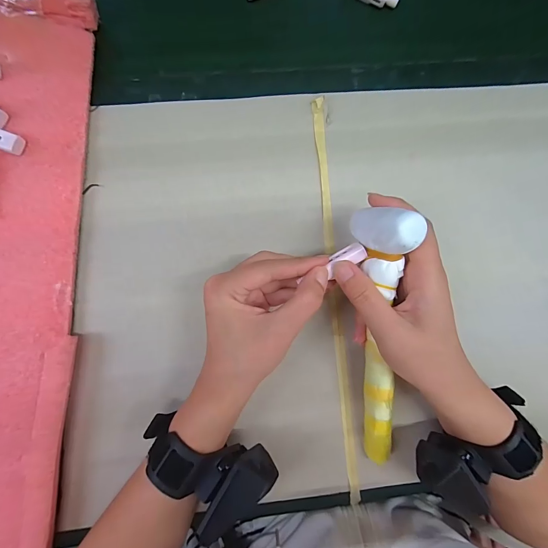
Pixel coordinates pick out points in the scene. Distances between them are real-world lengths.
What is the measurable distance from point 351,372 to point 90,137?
32.4 centimetres

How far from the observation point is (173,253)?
0.294 meters

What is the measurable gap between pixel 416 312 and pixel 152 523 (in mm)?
234

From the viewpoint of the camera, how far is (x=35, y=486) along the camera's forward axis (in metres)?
0.248

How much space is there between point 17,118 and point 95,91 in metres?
0.069

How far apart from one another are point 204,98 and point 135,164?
91 mm

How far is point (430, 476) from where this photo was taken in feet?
0.800

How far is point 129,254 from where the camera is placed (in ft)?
0.947

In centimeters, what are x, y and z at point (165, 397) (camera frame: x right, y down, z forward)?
(-9.5, 10.7, 28.2)

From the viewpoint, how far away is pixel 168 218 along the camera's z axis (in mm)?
296

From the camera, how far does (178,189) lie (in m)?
0.298

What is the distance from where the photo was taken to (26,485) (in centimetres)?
24.9

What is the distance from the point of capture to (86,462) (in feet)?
0.912

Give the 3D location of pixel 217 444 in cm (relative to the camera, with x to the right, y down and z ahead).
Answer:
(-4.1, 12.3, 23.5)

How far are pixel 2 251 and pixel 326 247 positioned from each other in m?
0.283

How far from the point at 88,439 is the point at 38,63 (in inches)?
13.17

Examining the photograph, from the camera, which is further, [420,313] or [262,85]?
[262,85]

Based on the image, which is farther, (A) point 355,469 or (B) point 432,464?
(A) point 355,469

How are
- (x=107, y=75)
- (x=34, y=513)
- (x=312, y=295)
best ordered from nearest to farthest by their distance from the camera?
(x=312, y=295)
(x=34, y=513)
(x=107, y=75)

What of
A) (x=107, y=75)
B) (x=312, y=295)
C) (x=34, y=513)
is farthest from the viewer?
(x=107, y=75)

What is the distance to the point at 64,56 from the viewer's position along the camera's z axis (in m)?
0.274

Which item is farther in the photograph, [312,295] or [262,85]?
[262,85]

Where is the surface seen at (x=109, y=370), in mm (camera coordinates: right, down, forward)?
(-144, 84, 282)
